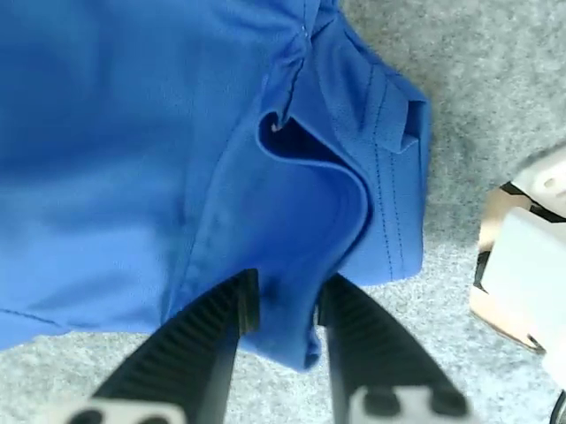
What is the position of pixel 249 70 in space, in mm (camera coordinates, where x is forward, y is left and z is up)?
(150, 12, 54)

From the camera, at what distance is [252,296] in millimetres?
125

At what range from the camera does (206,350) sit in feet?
0.312

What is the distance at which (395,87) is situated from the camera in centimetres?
15.8

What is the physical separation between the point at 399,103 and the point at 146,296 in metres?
0.131

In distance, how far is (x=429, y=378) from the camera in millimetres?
83

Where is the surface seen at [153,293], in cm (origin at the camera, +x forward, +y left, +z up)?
(17.1, 5.5, -3.5)

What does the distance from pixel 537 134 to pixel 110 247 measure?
0.195 metres

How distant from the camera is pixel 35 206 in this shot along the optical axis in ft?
0.528

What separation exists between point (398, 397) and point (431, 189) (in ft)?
0.435

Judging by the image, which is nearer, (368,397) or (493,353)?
(368,397)

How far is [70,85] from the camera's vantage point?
156 mm

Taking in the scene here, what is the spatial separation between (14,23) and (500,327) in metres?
0.273

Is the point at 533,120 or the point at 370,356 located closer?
the point at 370,356

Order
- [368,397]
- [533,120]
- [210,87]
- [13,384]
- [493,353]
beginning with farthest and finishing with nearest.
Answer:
1. [493,353]
2. [13,384]
3. [533,120]
4. [210,87]
5. [368,397]

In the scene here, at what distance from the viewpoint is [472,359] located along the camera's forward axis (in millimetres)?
238

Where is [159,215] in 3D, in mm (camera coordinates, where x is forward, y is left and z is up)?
(162, 49, -1)

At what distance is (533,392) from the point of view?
0.253 m

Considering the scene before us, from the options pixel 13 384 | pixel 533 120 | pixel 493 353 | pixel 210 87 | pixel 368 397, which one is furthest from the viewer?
pixel 493 353

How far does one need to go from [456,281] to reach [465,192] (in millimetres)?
50

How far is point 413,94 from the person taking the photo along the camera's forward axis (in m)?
0.164

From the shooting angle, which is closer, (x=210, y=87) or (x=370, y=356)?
(x=370, y=356)

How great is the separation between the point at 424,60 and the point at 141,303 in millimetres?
158
